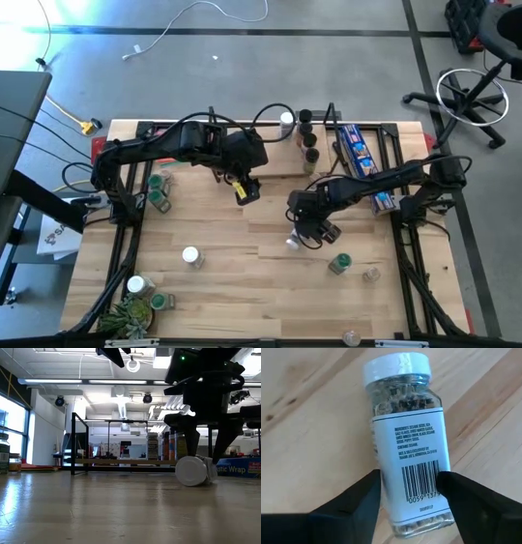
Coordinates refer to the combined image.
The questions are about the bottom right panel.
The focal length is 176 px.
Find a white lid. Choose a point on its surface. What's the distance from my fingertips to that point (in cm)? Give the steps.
Where the fingertips would meet: pixel (414, 476), depth ≈ 10.9 cm
White lid: pixel (397, 369), depth ≈ 9.9 cm
Forward = object depth − fingertip depth = 9.9 − 10.9 = -1.0 cm
Right of the fingertips ≈ -1.0 cm
Down from the fingertips ≈ -6.3 cm
Distance = √(forward² + right² + down²) = √((-1.0)² + (-1.0)² + (-6.3)²) = 6.5 cm
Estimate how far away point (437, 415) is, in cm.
10.4
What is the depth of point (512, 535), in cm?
5.2
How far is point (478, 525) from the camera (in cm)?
7.0
